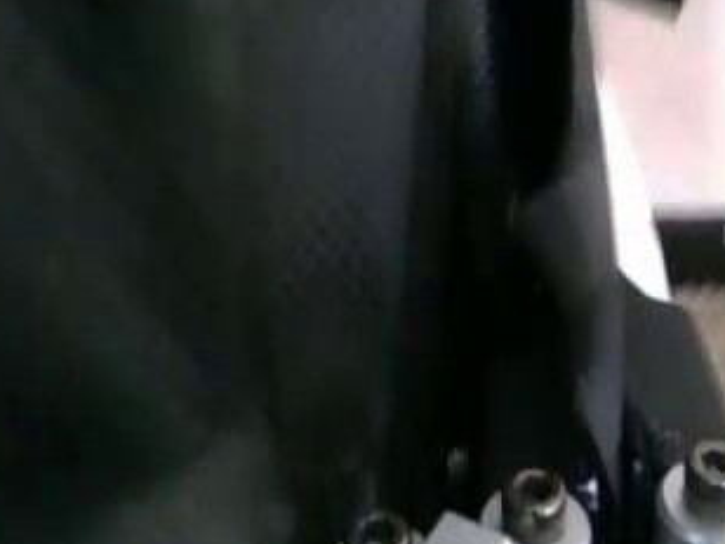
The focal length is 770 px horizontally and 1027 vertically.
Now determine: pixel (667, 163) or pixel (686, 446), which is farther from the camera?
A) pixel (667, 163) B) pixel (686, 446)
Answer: A
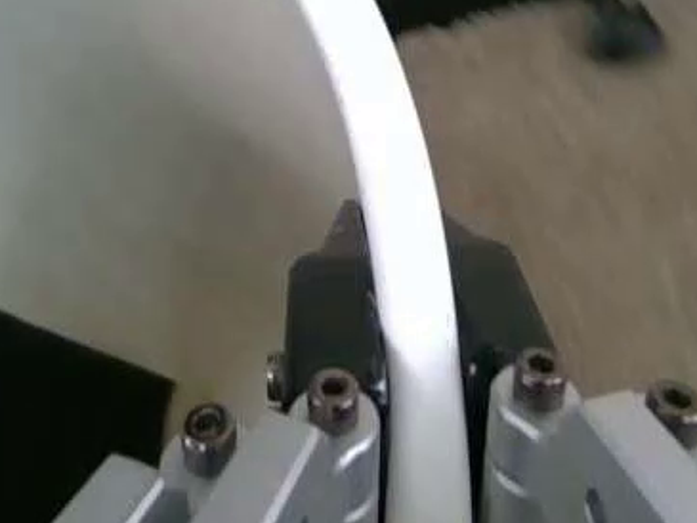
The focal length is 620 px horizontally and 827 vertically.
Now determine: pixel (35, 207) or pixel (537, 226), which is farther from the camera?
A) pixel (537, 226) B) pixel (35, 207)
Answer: A
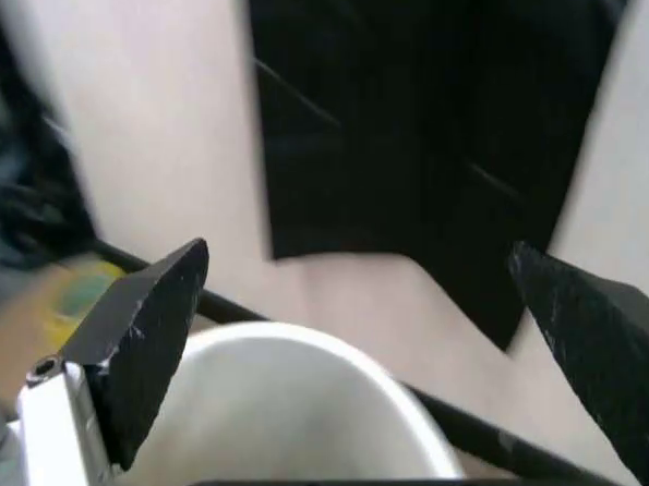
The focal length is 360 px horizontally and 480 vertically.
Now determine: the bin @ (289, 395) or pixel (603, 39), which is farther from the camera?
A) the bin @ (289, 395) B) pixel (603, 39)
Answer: A
